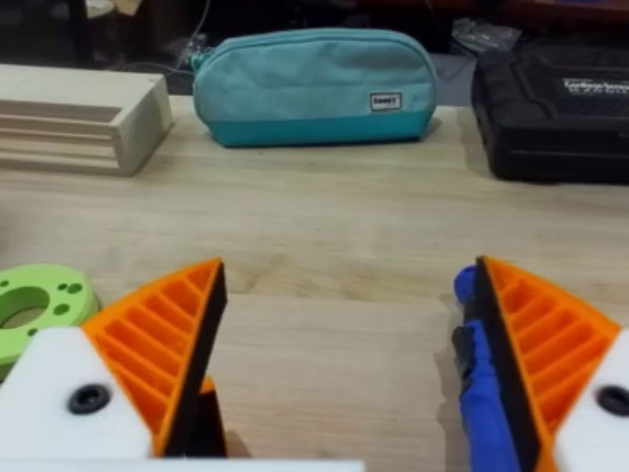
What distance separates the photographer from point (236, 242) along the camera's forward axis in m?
0.455

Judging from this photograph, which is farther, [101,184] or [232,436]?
[101,184]

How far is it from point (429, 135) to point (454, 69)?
0.931 metres

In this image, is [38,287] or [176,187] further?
[176,187]

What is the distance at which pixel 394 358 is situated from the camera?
36.0 cm

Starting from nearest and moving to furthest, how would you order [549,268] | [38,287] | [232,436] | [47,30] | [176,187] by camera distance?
[232,436]
[38,287]
[549,268]
[176,187]
[47,30]

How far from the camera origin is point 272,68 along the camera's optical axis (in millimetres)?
543

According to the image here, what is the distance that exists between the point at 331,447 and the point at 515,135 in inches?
12.39

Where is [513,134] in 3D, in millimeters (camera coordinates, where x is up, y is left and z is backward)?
(88, -172, -488)

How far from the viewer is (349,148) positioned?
567mm

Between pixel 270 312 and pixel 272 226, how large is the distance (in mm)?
96

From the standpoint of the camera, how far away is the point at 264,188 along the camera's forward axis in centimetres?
51.2

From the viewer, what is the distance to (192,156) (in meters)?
0.559

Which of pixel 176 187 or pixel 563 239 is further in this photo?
pixel 176 187

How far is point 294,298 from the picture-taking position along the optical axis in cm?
40.4

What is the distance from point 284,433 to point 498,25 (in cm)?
128.2

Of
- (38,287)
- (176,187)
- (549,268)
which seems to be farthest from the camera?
(176,187)

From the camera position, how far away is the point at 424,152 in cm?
55.7

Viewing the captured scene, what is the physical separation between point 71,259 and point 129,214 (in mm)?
64

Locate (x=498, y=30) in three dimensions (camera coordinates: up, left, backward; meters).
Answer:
(0.501, -0.447, -1.381)

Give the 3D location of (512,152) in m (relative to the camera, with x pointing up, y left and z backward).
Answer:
(0.073, -0.174, -0.497)

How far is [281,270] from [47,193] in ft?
0.768

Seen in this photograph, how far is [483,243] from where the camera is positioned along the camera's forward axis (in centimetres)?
44.7
